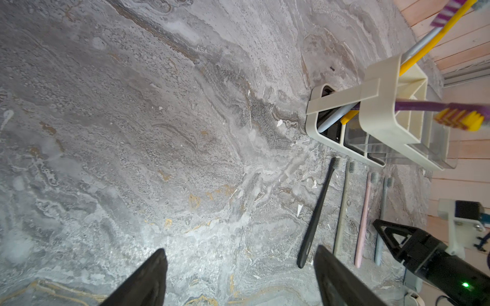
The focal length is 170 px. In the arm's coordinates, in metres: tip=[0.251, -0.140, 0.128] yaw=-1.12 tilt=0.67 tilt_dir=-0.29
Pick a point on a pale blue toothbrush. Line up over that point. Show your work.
Pale blue toothbrush: at (384, 203)
Spot straight below the gripper: (193, 204)
Error right in the image ≈ 0.422 m
Error up in the image ≈ -0.048 m
Image right, in the arm's axes = (cos(yaw), sin(yaw)) = (cos(-1.12), sin(-1.12)) = (0.436, -0.900)
Image up, in the arm's axes = (-sin(yaw), cos(yaw)) = (0.900, 0.436)
Move = error right × image right + error up × image up = 0.422 × (0.436, -0.900) + (-0.048) × (0.900, 0.436) = (0.141, -0.401) m
New position = tip + move = (0.251, -0.140) + (0.141, -0.401) = (0.392, -0.541) m
Length of the move = √(0.141² + (-0.401)²) = 0.425 m
Already lined up (within 0.02 m)? 0.425 ≥ 0.02, so no
